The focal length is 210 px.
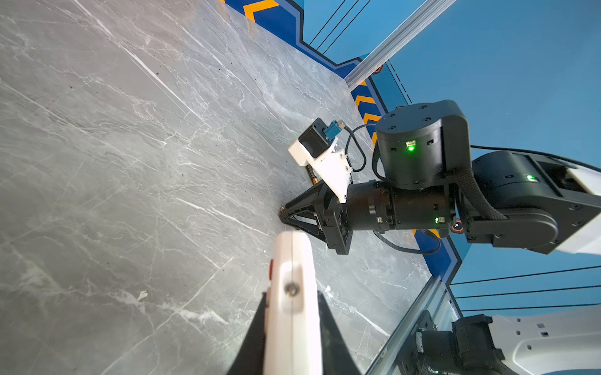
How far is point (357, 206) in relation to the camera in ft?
0.827

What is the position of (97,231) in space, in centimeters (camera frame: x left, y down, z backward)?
(16.9, 3.9, -18.2)

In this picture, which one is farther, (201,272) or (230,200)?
(230,200)

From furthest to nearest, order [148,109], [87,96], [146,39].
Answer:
[146,39] → [148,109] → [87,96]

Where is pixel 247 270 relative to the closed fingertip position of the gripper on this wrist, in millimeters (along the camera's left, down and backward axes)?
(55, 49, -163)

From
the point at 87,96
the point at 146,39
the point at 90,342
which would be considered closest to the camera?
the point at 90,342

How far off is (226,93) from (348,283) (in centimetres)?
37.1

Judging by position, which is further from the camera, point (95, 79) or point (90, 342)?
point (95, 79)

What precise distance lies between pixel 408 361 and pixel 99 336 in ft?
1.547

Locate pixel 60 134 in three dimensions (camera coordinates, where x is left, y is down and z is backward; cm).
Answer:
(21.1, -4.2, -19.0)

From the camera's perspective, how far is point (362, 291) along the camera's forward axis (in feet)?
1.277

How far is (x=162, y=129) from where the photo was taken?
10.05 inches

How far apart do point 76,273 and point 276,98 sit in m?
0.395

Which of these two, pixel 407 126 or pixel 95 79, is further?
pixel 95 79

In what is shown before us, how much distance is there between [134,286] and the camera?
0.184 m

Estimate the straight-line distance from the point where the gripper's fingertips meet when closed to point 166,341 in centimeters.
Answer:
16.1

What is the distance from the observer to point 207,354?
0.654 ft

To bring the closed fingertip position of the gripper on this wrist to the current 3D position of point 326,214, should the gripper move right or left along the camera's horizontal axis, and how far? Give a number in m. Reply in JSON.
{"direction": "right", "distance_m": 0.039}

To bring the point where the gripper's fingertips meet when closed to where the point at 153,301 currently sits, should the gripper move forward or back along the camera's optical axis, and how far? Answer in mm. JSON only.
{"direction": "forward", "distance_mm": 94}

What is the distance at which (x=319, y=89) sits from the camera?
620 millimetres

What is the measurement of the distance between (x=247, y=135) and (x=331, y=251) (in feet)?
0.779

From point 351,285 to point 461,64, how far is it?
69.3 centimetres

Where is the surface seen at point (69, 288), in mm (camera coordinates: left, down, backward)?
(169, 75, -159)

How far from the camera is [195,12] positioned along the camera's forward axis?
0.383 metres

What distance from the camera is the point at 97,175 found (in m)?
0.196

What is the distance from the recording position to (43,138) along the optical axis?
0.181m

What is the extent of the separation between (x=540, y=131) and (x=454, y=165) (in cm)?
58.4
